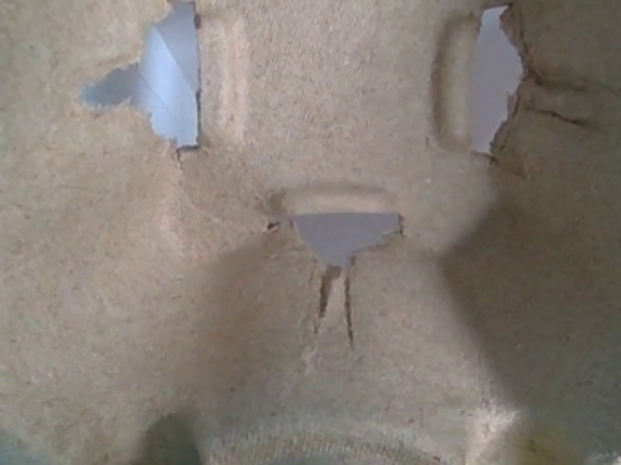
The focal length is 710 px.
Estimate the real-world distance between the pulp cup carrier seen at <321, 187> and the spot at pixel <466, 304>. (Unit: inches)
1.2 in
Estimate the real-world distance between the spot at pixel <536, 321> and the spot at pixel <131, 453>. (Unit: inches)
2.2 in
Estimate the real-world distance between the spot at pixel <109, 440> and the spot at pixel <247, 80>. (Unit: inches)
2.1 in
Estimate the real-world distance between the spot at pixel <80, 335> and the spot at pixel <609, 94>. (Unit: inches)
2.8 in
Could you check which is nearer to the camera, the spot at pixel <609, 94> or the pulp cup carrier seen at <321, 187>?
The spot at pixel <609, 94>
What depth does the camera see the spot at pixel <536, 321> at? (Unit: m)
0.094 m
